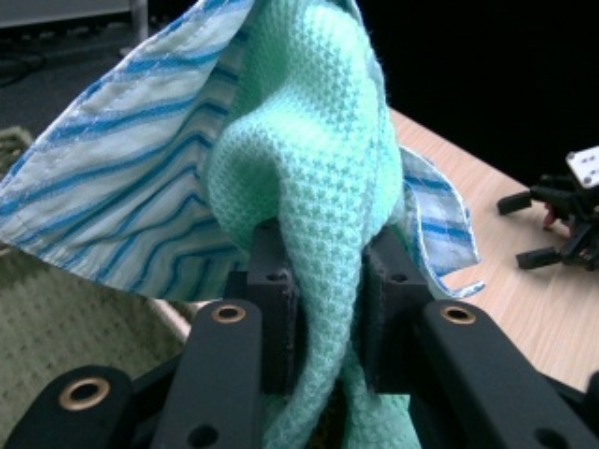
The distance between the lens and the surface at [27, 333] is 29.5 cm.
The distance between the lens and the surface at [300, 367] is 8.3 cm.
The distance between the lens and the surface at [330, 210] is 8.0 cm.
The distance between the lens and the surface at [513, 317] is 43.6 cm.
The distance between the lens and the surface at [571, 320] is 45.2 cm.
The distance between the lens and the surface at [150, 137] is 10.7 cm.
